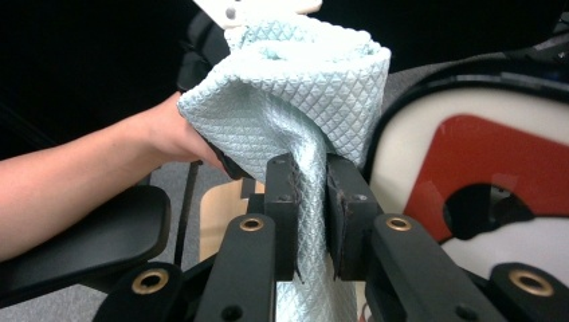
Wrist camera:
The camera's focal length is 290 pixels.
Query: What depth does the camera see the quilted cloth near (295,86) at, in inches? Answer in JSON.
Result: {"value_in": 3.1}
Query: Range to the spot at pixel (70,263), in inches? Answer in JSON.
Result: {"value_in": 10.8}
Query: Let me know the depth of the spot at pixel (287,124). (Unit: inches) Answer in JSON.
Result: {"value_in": 3.6}
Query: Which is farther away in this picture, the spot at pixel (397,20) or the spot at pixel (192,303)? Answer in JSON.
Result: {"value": "spot at pixel (397,20)"}
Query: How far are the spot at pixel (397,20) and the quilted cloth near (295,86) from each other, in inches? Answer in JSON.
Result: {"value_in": 43.3}
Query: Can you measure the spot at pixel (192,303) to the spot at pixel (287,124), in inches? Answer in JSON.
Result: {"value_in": 2.2}
